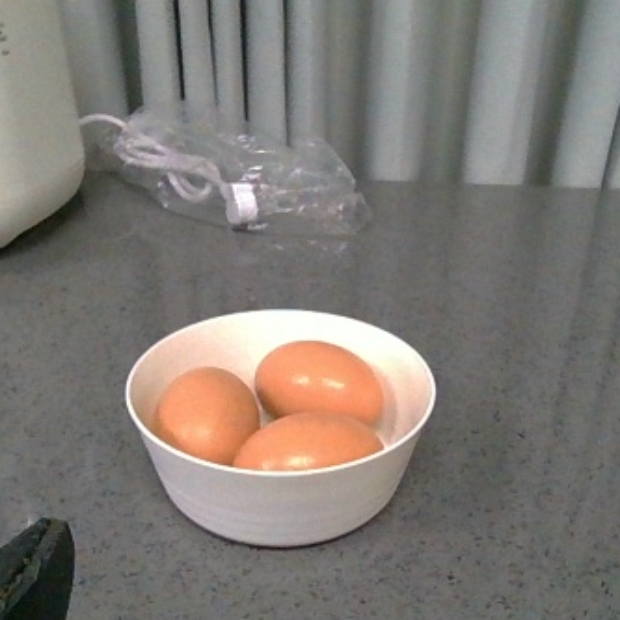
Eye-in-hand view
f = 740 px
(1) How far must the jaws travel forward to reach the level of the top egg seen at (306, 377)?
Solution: About 188 mm, forward only.
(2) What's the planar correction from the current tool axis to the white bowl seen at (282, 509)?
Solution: The gripper should go 15 mm left and 94 mm down.
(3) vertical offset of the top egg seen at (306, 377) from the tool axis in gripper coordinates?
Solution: For the arm to point straight at the top egg seen at (306, 377), its up/down shift in the end effector's frame is 83 mm down.
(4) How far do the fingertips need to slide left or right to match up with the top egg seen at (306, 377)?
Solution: Just about 7 mm left.
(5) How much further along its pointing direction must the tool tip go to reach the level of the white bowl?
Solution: Approx. 118 mm.
